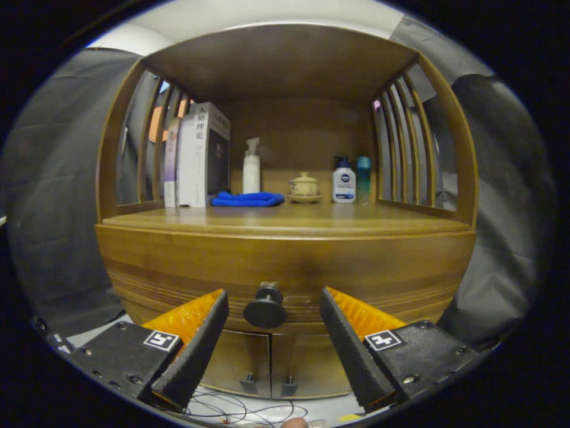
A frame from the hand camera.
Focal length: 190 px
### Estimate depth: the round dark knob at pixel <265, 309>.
Roughly 14.2 cm

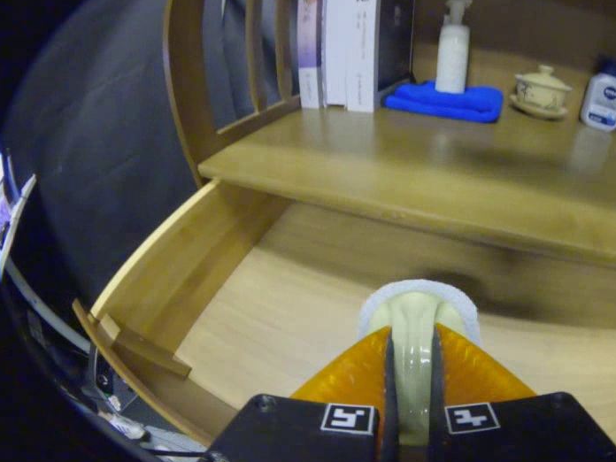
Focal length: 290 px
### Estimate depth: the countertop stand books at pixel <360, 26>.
Roughly 24.4 cm

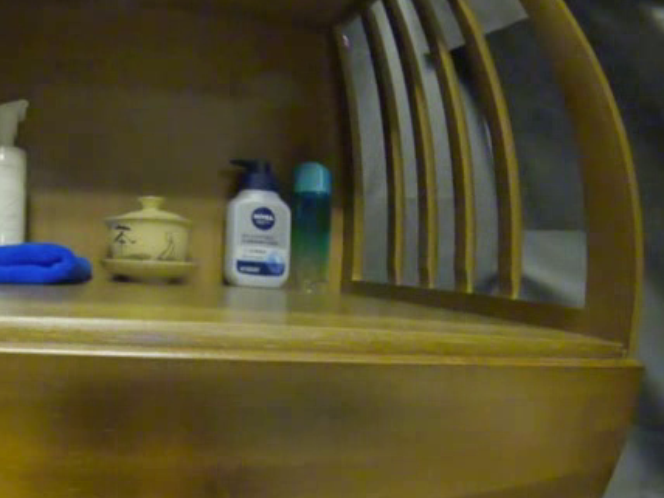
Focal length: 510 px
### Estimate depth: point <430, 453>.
Roughly 16.5 cm

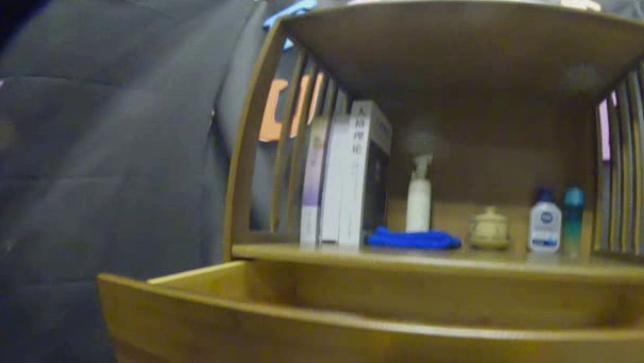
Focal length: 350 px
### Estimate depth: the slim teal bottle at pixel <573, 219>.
Roughly 51.7 cm

